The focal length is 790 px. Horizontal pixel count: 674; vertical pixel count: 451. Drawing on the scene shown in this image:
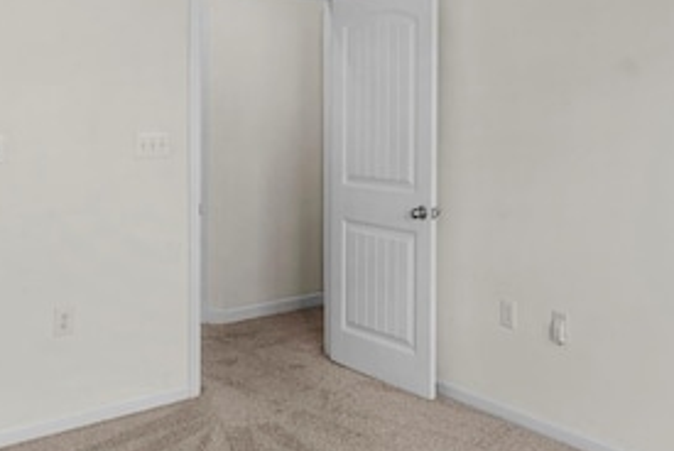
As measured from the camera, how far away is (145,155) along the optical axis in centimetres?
383

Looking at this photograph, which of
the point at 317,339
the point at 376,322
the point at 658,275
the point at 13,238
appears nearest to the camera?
the point at 658,275

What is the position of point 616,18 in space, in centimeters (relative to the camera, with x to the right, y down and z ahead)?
(111, -82, 299)

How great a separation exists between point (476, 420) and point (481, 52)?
5.50 ft

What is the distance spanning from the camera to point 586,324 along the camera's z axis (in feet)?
10.7

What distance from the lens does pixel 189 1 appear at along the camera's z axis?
3.84m

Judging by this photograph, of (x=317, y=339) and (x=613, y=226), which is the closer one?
(x=613, y=226)

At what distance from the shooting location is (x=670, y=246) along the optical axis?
2.91 m

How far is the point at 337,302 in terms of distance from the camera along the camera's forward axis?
4520mm

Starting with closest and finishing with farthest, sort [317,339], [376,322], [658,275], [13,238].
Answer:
[658,275] → [13,238] → [376,322] → [317,339]

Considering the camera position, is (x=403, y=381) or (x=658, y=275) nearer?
(x=658, y=275)

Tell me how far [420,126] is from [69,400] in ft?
6.56

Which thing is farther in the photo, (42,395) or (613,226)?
(42,395)

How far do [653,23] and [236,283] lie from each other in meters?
3.46

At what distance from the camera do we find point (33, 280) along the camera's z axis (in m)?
3.61

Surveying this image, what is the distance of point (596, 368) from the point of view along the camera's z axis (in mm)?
3255

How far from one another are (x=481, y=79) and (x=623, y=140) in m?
0.83

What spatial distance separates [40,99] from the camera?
3513 mm

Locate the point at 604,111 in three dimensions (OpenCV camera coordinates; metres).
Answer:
(1.08, -0.46, 3.09)

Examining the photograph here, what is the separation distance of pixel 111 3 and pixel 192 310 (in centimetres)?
151

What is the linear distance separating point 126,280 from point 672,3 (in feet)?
8.80

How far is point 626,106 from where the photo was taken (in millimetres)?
3000

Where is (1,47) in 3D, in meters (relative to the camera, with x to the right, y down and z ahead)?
(-1.39, -0.75, 3.39)
